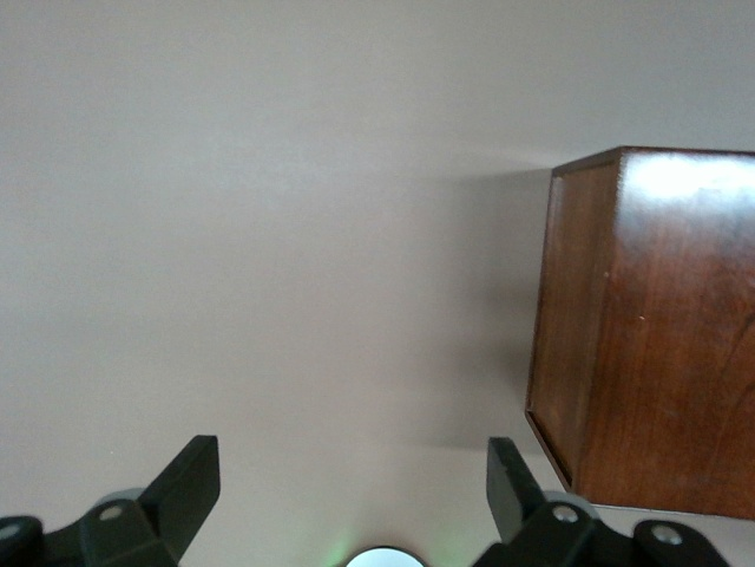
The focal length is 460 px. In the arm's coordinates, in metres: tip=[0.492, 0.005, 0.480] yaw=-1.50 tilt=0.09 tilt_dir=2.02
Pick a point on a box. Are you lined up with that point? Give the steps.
Box: pixel (642, 332)
Spot straight below the gripper: (401, 291)
Gap right in the image ≈ 0.229 m
Gap up in the image ≈ -0.013 m
Image right, in the arm's axes = (cos(yaw), sin(yaw)) = (cos(-1.50), sin(-1.50)) = (0.071, -0.997)
Image up, in the arm's axes = (-sin(yaw), cos(yaw)) = (0.997, 0.071)
Move = gap right * image right + gap up * image up = 0.229 * (0.071, -0.997) + (-0.013) * (0.997, 0.071) = (0.003, -0.229) m
Target = tip + move = (0.492, 0.005) + (0.003, -0.229) = (0.495, -0.224) m
Length of the move = sqrt(0.003^2 + (-0.229)^2) = 0.229 m
Lined up (within 0.02 m)? 0.229 >= 0.02, so no
